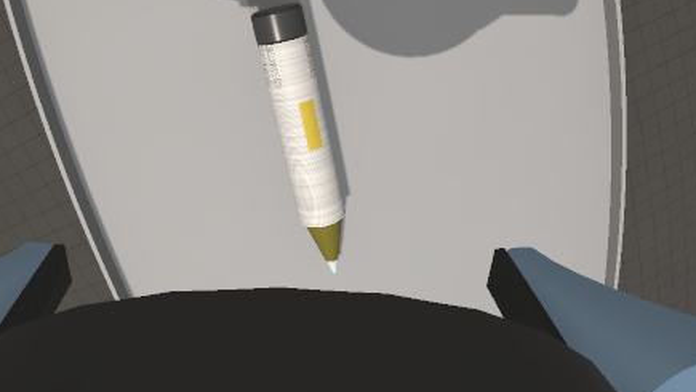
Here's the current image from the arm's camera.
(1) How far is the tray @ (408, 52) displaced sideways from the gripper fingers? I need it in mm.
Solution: Should be 48 mm to the right.
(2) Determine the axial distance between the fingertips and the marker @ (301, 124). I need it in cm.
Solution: Around 10.2 cm forward.
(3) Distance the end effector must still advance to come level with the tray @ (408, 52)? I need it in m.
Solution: Approximately 0.120 m.
